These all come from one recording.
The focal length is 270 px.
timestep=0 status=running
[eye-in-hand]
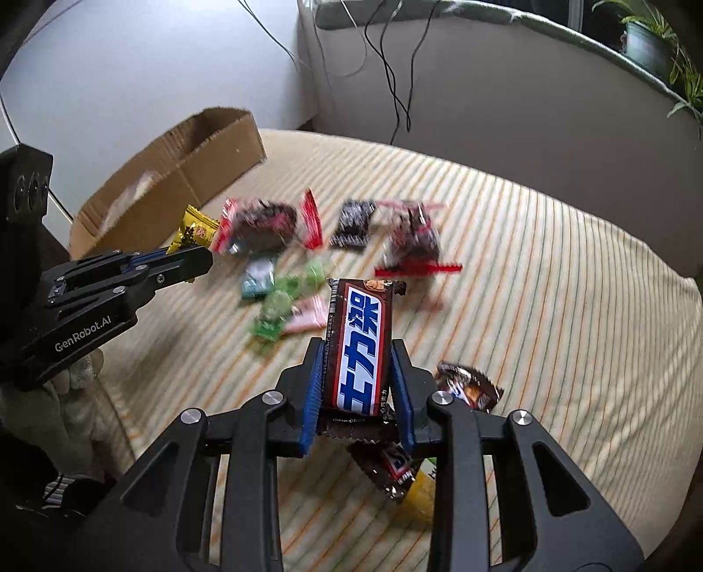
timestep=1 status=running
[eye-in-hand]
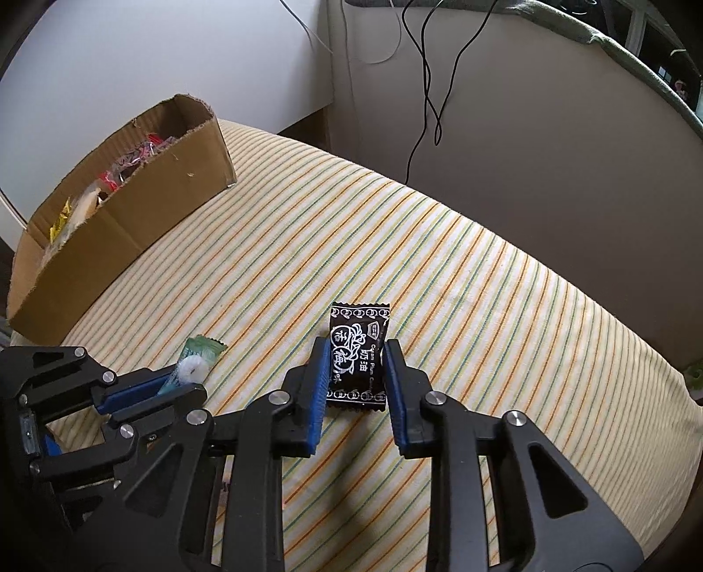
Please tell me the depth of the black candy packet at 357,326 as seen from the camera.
122 mm

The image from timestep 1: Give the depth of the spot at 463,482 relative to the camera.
45 mm

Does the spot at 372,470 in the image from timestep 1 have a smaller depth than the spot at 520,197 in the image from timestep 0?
yes

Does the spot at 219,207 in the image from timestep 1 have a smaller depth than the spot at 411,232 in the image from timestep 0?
no

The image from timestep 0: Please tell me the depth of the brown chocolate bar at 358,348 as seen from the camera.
107 mm

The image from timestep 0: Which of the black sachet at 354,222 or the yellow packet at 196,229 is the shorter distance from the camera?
the yellow packet

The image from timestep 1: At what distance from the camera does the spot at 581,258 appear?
385 mm

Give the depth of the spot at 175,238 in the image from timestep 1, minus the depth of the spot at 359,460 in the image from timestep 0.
63 mm

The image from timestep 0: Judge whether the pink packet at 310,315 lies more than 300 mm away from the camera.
no

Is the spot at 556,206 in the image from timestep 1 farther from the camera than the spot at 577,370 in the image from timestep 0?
yes

